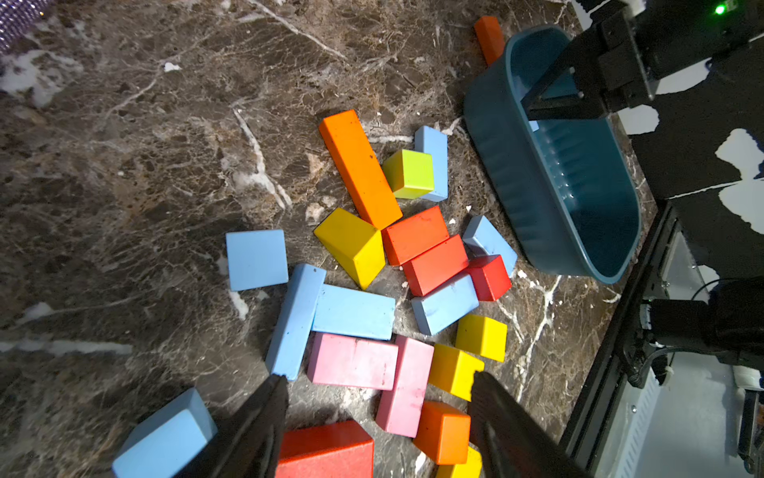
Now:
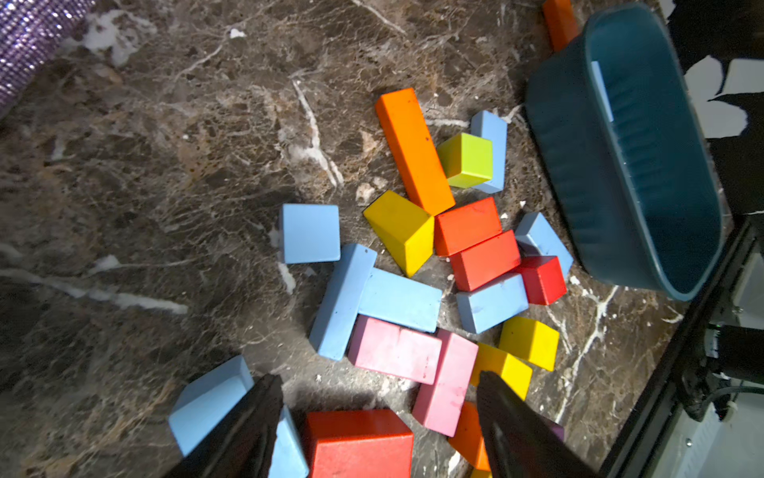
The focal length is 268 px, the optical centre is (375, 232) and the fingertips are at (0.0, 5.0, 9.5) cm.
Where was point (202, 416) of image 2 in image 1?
[149, 457]
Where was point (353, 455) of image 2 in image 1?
[313, 471]
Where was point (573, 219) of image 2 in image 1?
[515, 218]
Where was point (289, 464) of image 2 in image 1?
out of view
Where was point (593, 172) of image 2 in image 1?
[525, 176]
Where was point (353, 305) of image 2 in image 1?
[305, 324]
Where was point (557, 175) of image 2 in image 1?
[498, 179]
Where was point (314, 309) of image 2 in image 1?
[269, 331]
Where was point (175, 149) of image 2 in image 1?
[110, 187]
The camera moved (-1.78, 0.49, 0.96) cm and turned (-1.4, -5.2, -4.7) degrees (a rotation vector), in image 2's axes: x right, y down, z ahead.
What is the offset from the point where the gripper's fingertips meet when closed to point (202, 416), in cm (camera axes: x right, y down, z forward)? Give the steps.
In image 1: (149, 457)
Lens distortion: small
Without the rotation = (149, 457) rotated by (1.4, 5.2, 4.7) degrees = (176, 415)
Parallax in x = 176 - 202 = -26 px
Pixels from centre = 176 - 375 = -199 px
Depth = (focal length × move right - pixels from centre × move ahead) / parallax = (268 × (-1.78) - (-199) × 0.96) / (-26) = (-477.04 - (-191.04)) / (-26) = -286 / (-26) = 11.0 cm
Right of the camera ≈ -7.1 cm
Down from the camera ≈ 7.1 cm
Offset = (right, down, depth) - fingertips = (-7.1, 7.1, 11.0) - (0.0, 5.0, 9.5) = (-7.1, 2.1, 1.5) cm
Between the fingers? no
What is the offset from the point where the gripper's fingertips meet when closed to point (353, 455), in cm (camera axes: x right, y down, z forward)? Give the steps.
In image 1: (313, 471)
Lens distortion: small
Without the rotation = (313, 471) rotated by (1.4, 5.2, 4.7) degrees = (321, 450)
Parallax in x = 321 - 353 = -32 px
Pixels from centre = 321 - 375 = -54 px
Depth = (focal length × move right - pixels from centre × move ahead) / parallax = (268 × (-1.78) - (-54) × 0.96) / (-32) = (-477.04 - (-51.84)) / (-32) = -425.2 / (-32) = 13.3 cm
Right of the camera ≈ -1.1 cm
Down from the camera ≈ 10.4 cm
Offset = (right, down, depth) - fingertips = (-1.1, 10.4, 13.3) - (0.0, 5.0, 9.5) = (-1.1, 5.4, 3.8) cm
Between the fingers? no
